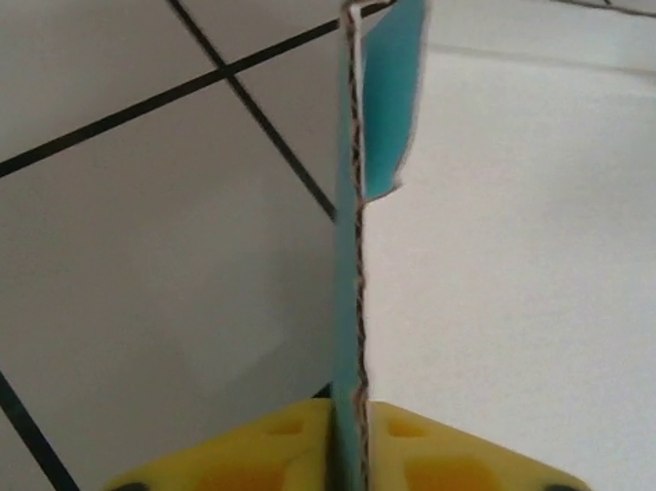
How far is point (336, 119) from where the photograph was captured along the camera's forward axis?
0.187 meters

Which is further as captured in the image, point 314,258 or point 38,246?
point 314,258

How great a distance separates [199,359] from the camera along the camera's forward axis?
146 mm

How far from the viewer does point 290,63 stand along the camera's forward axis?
18.8 centimetres

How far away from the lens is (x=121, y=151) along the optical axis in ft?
0.518

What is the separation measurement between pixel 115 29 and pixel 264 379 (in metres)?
0.116

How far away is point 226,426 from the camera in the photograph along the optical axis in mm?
143

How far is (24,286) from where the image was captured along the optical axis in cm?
13.8

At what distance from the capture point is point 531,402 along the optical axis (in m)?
0.164

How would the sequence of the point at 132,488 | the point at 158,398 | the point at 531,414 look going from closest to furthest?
the point at 132,488 < the point at 158,398 < the point at 531,414

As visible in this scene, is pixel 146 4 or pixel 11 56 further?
pixel 146 4

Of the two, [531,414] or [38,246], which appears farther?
[531,414]

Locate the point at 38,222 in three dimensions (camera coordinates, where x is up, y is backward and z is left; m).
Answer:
(0.006, -0.144, 0.076)

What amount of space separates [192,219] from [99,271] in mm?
29

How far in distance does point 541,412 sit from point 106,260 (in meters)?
0.133

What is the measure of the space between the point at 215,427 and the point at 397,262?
0.220ft

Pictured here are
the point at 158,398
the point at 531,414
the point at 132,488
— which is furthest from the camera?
the point at 531,414

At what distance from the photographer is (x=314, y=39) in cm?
19.6

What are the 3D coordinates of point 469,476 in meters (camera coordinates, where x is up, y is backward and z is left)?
(-0.029, -0.070, -0.018)

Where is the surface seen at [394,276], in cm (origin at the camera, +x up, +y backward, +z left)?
(-0.9, -15.9, -1.9)

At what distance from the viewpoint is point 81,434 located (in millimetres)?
132

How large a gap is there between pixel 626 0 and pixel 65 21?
10.36 inches

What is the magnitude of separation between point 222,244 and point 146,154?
0.035m
